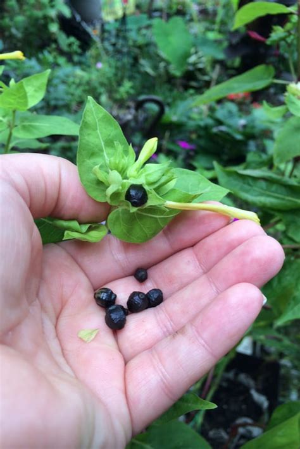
> Does the cluster of black seeds sit beyond the 50 centimetres mark from the camera?
No
> Where along the depth axis is the plant cutting near column 133, row 186, counting from the camera in cm? Leave out the unit.
24.2
> How far off is the yellow-green flower stem near column 214, row 208 from whoever took this picture in cm? Leave out the unit.
25.9
> Which sits in front relative to the camera, point column 206, row 215 or point column 7, row 280?
point column 7, row 280
> Let me know the depth of the green leaf near column 97, row 147. Answer in cm. Leave out the unit.
25.4
> What's the z-distance of point column 160, row 252 from the camera in cm? Leave out the unit.
27.5
> What distance is there between the yellow-green flower stem near column 214, row 208 and the cluster of black seeds near column 132, row 302 in cm? Leave out the unit.
5.3
> Measure how far the plant cutting near column 133, row 186 and the green leaf near column 97, row 147 are from each other. Answer in cm. Leave out the unit.
2.5
